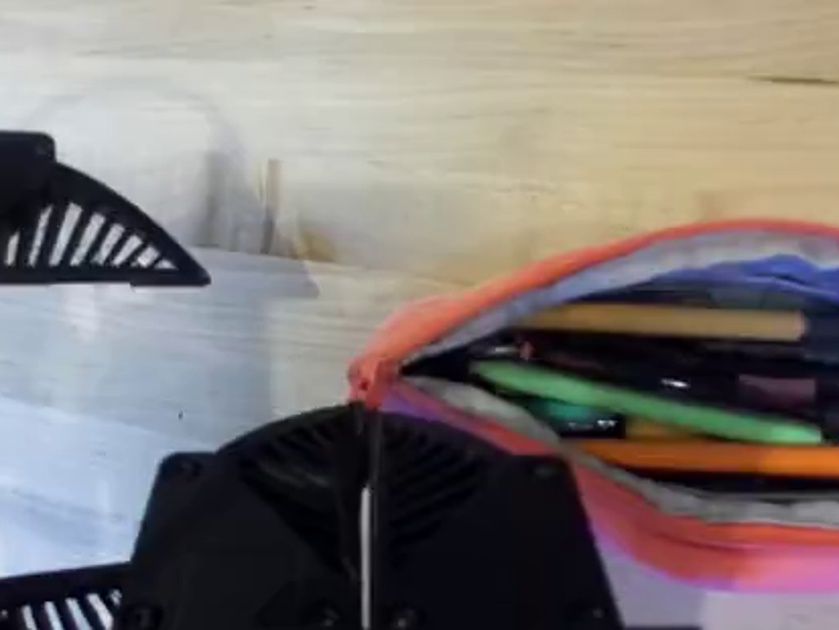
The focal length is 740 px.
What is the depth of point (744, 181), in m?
0.287
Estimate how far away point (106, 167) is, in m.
0.378
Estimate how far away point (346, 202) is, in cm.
33.8
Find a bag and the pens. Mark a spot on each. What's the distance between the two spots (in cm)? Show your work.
Bag: at (675, 387), depth ≈ 25.1 cm
Pens: at (716, 417), depth ≈ 24.6 cm
Gap in the image plane ≈ 1.5 cm
Depth gap = 25.1 − 24.6 = 0.5 cm
Total distance = √(gap in the image plane² + depth gap²) = √(1.5² + 0.5²) = 1.6 cm
